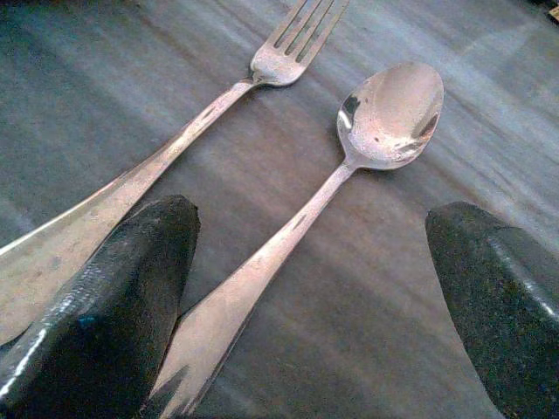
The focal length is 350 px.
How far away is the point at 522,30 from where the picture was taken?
0.349 metres

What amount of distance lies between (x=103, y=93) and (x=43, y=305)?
3.09 inches

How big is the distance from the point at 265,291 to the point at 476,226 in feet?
0.194

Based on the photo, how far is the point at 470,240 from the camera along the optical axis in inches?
3.00

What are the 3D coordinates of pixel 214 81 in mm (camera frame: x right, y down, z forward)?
(-28, -51, 150)

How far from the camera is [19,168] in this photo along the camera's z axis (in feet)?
0.333

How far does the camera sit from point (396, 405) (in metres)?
0.099

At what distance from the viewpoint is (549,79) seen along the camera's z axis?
0.295m

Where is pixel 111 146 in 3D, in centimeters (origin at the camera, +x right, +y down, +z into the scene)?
(-5.6, -1.8, 11.5)

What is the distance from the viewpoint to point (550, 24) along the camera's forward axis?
0.395 meters

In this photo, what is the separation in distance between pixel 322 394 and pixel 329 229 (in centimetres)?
5.3

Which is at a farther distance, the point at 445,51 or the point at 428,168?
the point at 445,51

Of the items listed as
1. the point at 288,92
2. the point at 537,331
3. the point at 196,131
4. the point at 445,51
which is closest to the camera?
the point at 537,331

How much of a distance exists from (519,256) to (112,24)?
0.166 metres

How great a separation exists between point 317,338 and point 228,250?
0.037 meters

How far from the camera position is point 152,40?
0.151m

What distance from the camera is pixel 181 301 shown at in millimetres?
95

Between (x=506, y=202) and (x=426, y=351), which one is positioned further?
(x=506, y=202)

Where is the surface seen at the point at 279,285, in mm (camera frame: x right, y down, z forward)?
(0, 26, 107)

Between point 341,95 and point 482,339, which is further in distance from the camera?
point 341,95

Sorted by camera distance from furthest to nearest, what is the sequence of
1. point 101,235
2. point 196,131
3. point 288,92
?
point 288,92 → point 196,131 → point 101,235

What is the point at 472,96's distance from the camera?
227 mm

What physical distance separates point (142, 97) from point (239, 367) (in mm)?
101
